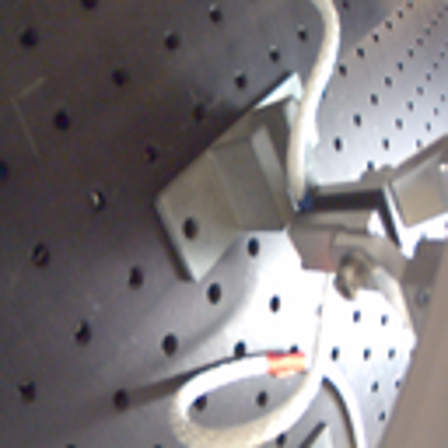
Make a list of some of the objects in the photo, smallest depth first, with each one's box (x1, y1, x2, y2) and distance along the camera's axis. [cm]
- metal bracket: [158, 74, 301, 280]; 13.9 cm
- white cable: [326, 360, 368, 448]; 19.1 cm

